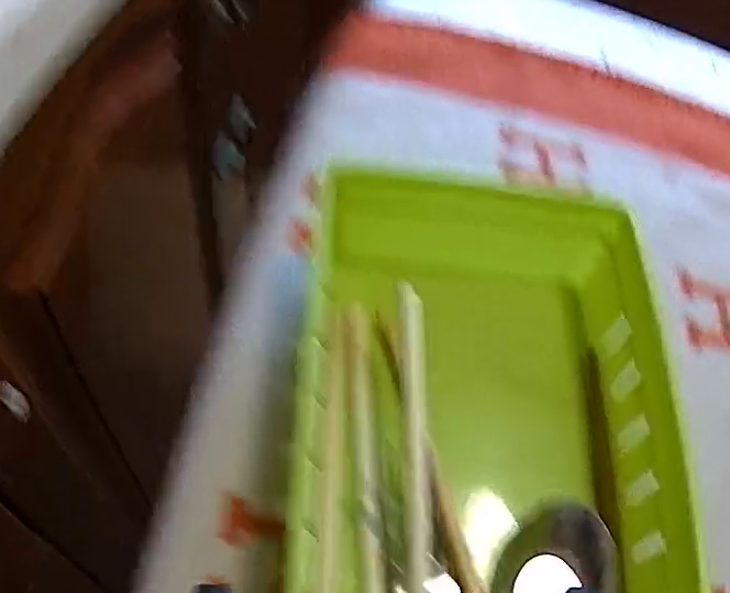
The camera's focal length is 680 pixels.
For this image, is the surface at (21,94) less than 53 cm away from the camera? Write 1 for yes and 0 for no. 1
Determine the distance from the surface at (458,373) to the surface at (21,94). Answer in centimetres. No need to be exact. Straight line: 20 cm.
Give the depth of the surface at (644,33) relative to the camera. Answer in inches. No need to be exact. Roughly 18 in from the viewpoint.
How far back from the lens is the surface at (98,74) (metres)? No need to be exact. It's roughly 0.33 m from the lens.
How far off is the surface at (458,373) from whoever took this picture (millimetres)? 243 mm or so.
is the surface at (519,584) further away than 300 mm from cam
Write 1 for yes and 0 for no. 0
